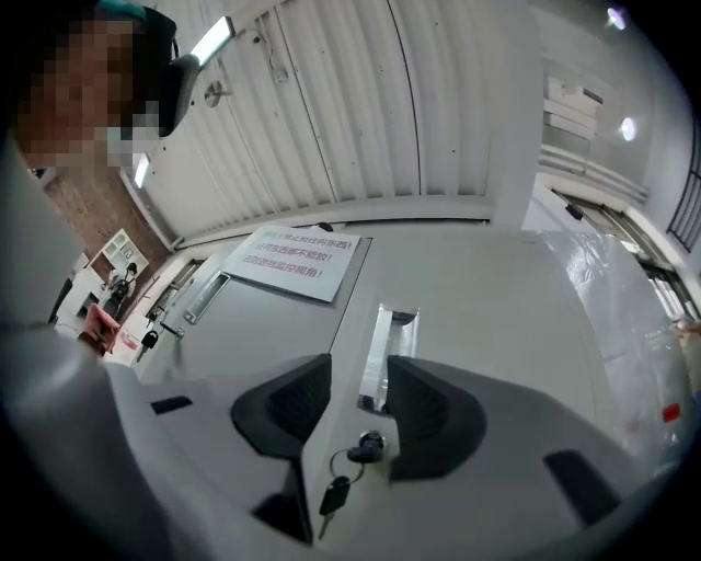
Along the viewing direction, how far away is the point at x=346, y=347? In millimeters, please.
168
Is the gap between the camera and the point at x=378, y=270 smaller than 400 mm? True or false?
true
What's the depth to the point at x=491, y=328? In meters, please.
0.137
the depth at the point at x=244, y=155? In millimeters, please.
1234
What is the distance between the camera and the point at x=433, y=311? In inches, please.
6.6
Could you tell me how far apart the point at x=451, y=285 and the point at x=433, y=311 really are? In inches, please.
1.8
